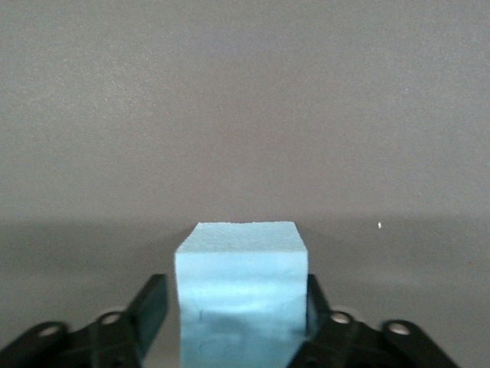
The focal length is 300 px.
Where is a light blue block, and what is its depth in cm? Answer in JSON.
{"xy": [242, 272], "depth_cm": 12.7}
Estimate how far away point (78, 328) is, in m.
0.190
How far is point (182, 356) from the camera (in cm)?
13.0
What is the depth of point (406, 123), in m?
0.179
